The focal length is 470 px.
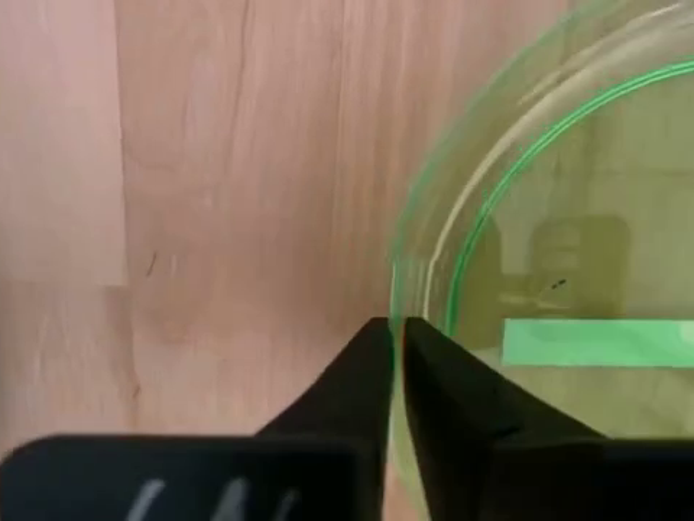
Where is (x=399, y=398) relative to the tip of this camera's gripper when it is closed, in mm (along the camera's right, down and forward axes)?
(2, 14, 6)

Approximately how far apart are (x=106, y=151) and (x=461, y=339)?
92 millimetres

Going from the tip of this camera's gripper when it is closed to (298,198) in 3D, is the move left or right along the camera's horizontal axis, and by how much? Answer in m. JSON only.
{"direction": "left", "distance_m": 0.022}

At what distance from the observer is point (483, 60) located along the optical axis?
0.100 meters

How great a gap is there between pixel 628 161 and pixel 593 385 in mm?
56

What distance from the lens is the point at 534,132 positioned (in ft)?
0.339

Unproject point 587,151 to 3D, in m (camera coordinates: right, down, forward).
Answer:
(0.054, -0.025, 0.104)

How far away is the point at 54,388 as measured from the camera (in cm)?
11.6

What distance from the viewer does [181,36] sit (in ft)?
0.323

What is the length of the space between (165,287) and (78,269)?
20mm

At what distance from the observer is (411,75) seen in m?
0.101

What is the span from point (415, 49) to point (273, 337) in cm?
7.3

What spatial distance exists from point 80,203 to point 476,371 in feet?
0.301

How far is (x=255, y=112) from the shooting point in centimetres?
10.2

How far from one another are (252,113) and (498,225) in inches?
2.38

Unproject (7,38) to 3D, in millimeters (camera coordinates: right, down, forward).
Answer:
(-71, -46, 98)

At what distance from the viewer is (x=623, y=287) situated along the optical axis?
11.2 centimetres

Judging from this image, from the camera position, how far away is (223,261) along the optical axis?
0.109 m

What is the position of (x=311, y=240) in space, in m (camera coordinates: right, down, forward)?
(-0.008, -0.004, 0.108)

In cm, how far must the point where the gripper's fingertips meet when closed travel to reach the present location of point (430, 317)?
1.1

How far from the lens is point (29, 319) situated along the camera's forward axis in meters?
0.111

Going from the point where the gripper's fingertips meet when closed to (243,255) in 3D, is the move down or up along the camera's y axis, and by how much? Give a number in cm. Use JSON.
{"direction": "up", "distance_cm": 2.1}
